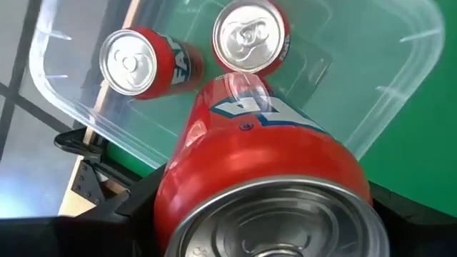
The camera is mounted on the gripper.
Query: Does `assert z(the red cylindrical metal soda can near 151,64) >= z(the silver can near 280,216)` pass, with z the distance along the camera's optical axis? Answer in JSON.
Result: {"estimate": "yes"}
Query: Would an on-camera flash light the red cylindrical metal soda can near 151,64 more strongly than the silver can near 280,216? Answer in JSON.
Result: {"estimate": "no"}
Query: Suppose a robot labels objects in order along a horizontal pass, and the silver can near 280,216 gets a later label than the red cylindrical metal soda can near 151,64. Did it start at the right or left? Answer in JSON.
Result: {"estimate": "left"}
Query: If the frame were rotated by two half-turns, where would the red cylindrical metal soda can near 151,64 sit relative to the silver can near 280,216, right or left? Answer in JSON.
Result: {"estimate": "left"}
